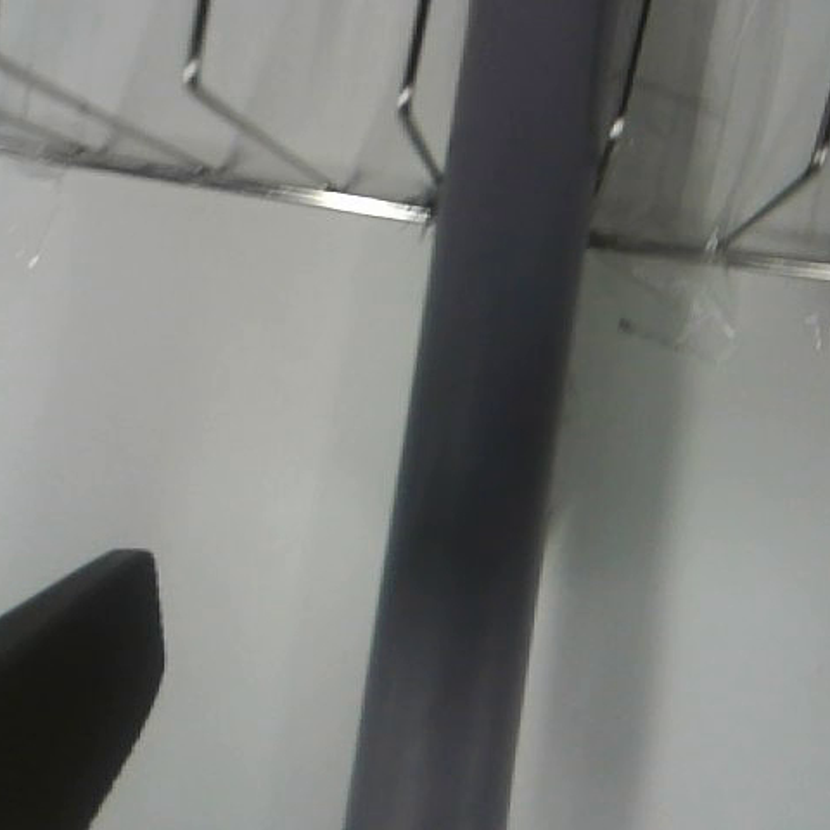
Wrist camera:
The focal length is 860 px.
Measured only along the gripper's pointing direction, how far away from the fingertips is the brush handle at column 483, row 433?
About 43 millimetres
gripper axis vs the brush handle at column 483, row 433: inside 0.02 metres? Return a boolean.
True
